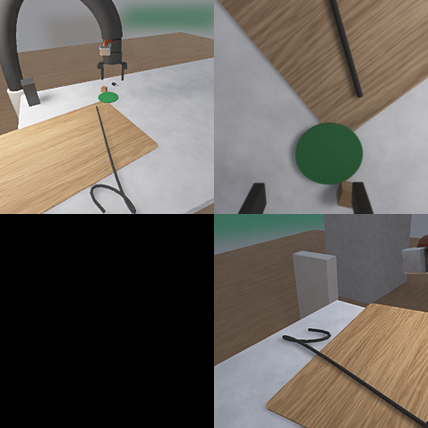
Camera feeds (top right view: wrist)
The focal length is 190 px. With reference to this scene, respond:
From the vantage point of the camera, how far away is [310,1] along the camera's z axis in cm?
20.4

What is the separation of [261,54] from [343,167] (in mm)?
177

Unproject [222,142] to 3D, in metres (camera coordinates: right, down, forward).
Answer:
(-0.129, 0.047, 0.248)

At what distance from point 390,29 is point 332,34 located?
0.219ft

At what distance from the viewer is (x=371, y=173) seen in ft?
0.861

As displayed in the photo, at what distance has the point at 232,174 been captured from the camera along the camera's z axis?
0.853 feet

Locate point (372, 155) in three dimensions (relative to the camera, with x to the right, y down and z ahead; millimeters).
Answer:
(71, 66, 255)

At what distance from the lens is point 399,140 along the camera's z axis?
250mm

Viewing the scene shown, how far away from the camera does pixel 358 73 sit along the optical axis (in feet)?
0.736

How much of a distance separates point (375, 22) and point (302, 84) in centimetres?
11.0

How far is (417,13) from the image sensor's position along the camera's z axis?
20.8cm

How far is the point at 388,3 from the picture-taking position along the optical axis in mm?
205

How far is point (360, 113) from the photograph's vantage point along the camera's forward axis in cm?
23.7

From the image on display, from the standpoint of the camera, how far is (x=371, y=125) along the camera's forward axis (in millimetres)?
244

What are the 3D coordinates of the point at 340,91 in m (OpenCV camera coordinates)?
(0.024, -0.019, 0.230)
